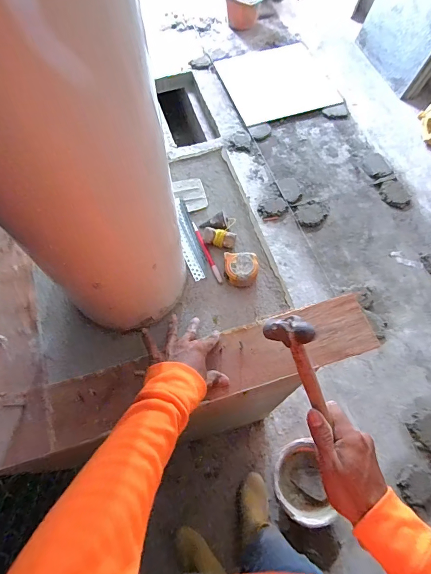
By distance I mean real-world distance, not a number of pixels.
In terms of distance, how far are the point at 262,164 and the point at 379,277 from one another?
81.2 centimetres

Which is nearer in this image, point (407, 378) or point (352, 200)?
point (407, 378)

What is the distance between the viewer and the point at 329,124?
1.946m

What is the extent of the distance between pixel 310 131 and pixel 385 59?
2.252 feet

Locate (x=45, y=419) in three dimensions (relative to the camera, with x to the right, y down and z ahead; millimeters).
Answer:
(-273, 212, 569)

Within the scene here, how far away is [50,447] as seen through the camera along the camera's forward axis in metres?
0.550

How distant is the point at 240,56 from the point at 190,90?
1.374 feet

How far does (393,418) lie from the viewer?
136.6cm

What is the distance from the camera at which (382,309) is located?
4.985ft

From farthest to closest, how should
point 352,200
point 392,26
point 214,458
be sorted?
point 392,26 → point 352,200 → point 214,458

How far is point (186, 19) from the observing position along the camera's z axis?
2379mm

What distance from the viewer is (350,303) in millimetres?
641

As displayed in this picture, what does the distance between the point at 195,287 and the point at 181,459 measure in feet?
2.693

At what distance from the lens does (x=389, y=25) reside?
6.595 feet

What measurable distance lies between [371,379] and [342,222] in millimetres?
740

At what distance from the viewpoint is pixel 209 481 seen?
1.244 m

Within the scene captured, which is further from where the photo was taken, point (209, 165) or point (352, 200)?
point (352, 200)

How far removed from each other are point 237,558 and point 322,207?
57.79 inches

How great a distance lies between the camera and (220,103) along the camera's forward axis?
2.011m

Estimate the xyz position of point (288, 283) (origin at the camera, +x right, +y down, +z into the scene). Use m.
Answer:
(0.323, -0.017, 1.578)

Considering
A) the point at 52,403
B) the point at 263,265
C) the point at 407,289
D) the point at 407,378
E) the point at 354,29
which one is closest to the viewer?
the point at 52,403

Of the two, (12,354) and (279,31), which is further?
(279,31)

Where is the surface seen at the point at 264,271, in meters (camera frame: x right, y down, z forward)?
(0.094, -0.030, 0.690)
